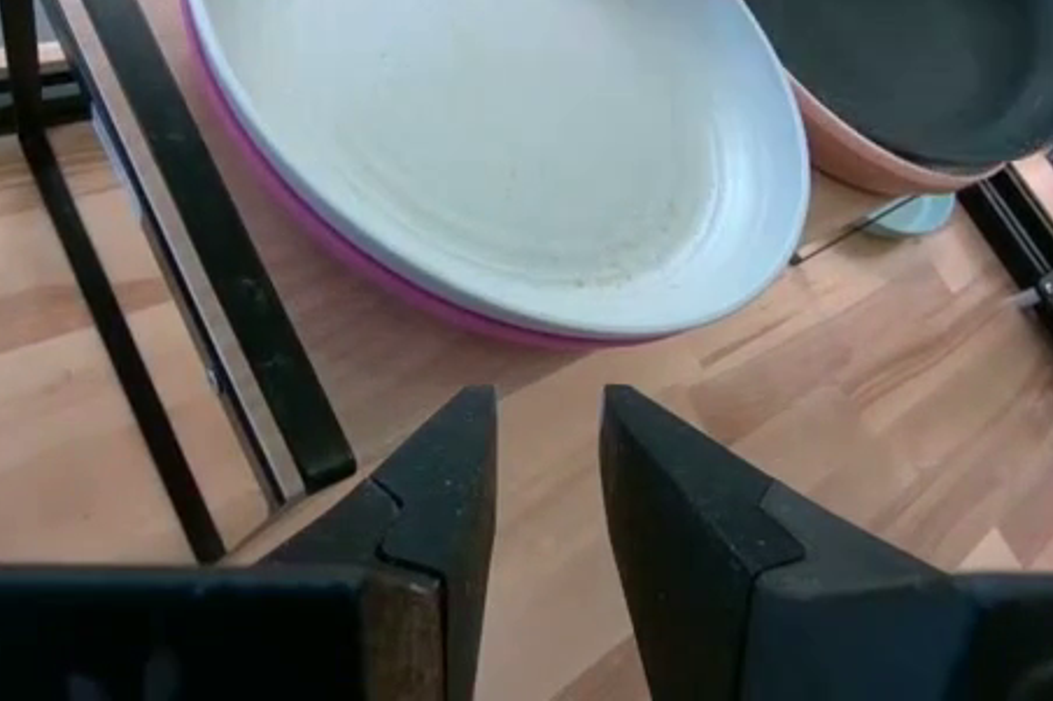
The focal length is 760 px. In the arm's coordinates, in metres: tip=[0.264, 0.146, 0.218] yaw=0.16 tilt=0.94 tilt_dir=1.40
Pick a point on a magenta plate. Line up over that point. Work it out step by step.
Magenta plate: pixel (401, 289)
Going straight down, the gripper lands at: (274, 605)
Gap right in the image ≈ -0.008 m (measured in the arm's xy plane; from this camera angle, the point appears right of the landing spot)
Gap up in the image ≈ 0.050 m
Image right, in the arm's axes = (cos(yaw), sin(yaw)) = (cos(0.16), sin(0.16)) = (0.987, 0.159)
Image up, in the arm's axes = (-sin(yaw), cos(yaw)) = (-0.159, 0.987)
Move = gap right × image right + gap up × image up = -0.008 × (0.987, 0.159) + 0.050 × (-0.159, 0.987) = (-0.016, 0.048) m
Target = tip + move = (0.264, 0.146) + (-0.016, 0.048) = (0.248, 0.194) m
Length of the move = √((-0.016)² + 0.048²) = 0.051 m
Lined up to begin with (within 0.02 m)? 0.051 ≥ 0.02, so no
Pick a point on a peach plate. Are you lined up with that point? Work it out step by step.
Peach plate: pixel (858, 150)
Going straight down, the gripper lands at: (274, 605)
Gap right in the image ≈ 0.174 m
Gap up in the image ≈ 0.157 m
Image right, in the arm's axes = (cos(yaw), sin(yaw)) = (cos(0.16), sin(0.16)) = (0.987, 0.159)
Image up, in the arm's axes = (-sin(yaw), cos(yaw)) = (-0.159, 0.987)
Move = gap right × image right + gap up × image up = 0.174 × (0.987, 0.159) + 0.157 × (-0.159, 0.987) = (0.147, 0.183) m
Target = tip + move = (0.264, 0.146) + (0.147, 0.183) = (0.411, 0.329) m
Length of the move = √(0.147² + 0.183²) = 0.235 m
Lined up (within 0.02 m)? 0.235 ≥ 0.02, so no
